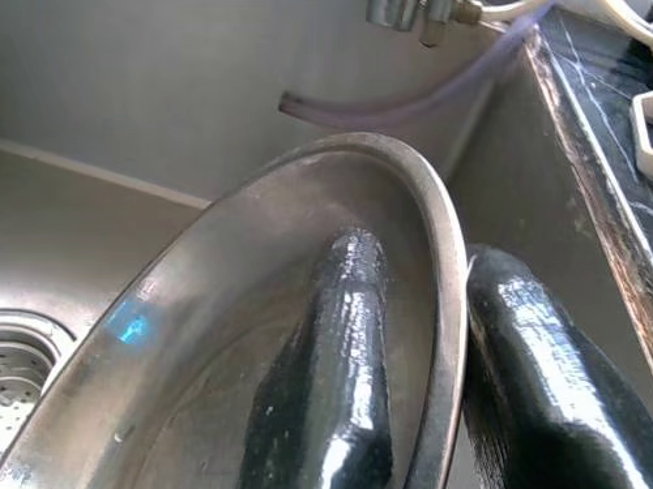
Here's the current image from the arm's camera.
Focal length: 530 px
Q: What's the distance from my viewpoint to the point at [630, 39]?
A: Maybe 337 millimeters.
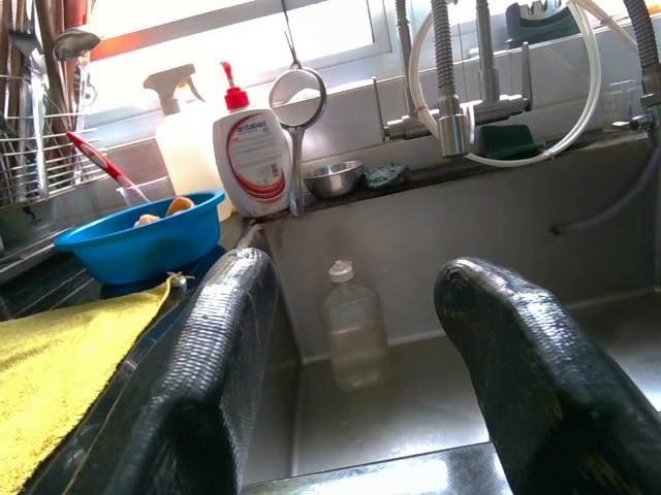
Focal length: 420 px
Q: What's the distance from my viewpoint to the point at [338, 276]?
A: Maybe 489 millimeters.
